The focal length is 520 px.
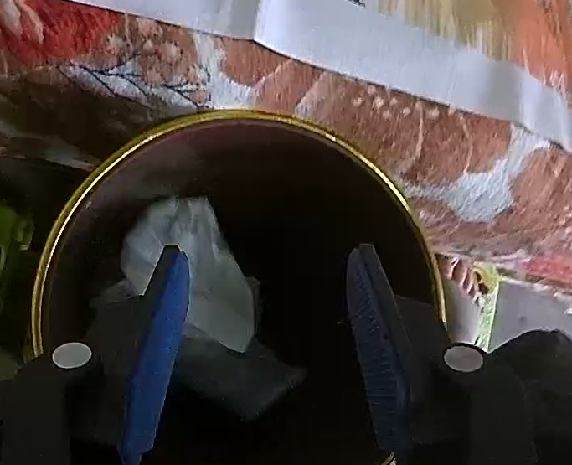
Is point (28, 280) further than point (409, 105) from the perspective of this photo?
Yes

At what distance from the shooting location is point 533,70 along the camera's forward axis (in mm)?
319

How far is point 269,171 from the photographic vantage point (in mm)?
362

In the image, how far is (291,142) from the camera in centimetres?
30.9

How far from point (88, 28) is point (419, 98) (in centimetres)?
18.9

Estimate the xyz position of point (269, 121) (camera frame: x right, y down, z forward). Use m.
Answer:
(-0.010, -0.063, 0.290)

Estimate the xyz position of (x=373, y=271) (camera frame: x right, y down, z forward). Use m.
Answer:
(0.019, 0.009, 0.109)

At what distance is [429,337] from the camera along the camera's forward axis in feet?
0.296

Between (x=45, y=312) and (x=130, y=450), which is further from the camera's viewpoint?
(x=45, y=312)

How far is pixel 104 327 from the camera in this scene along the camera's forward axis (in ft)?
0.303

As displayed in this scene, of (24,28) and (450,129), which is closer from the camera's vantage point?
(24,28)

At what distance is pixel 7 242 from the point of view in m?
0.585

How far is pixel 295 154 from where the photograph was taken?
1.073 feet

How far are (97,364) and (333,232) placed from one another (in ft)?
1.054

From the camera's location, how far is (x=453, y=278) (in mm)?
604

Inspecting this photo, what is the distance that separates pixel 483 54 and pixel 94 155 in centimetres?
28.2

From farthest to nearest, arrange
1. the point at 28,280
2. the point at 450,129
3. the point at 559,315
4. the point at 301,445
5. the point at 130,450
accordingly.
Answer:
the point at 559,315 > the point at 28,280 > the point at 301,445 > the point at 450,129 > the point at 130,450

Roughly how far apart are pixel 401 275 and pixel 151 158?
182 mm

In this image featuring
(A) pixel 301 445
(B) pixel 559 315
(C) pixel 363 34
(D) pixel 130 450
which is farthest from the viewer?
(B) pixel 559 315

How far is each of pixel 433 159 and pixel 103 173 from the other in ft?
0.656

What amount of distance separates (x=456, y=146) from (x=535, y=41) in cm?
11.4

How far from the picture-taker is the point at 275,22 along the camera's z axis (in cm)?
24.5

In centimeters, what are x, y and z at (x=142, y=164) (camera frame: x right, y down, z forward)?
(-7.9, -3.6, 27.5)
